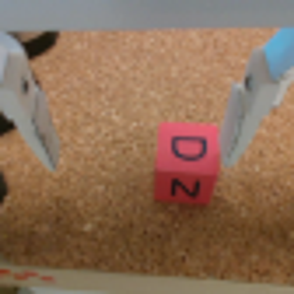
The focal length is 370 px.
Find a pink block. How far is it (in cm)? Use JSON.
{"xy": [187, 166], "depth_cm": 19.8}
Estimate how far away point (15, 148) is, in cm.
24.5
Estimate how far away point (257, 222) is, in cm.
21.9
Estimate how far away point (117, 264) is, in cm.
20.3
